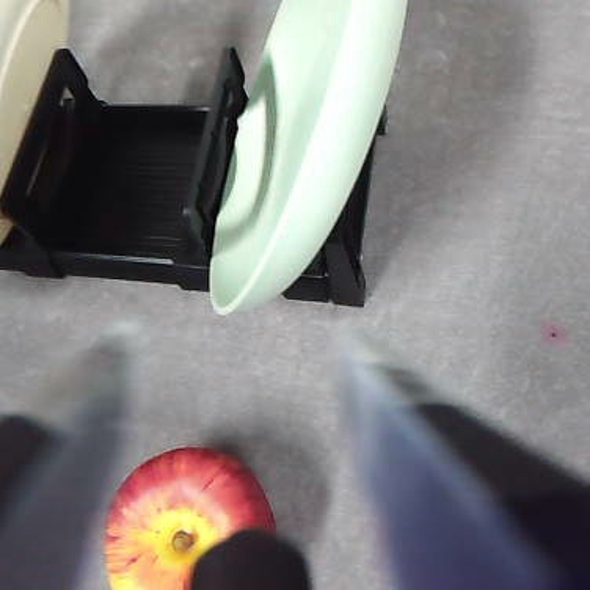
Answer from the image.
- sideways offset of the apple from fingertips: 2.6cm to the left
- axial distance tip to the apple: 10.8cm
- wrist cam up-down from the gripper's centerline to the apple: 14.6cm down
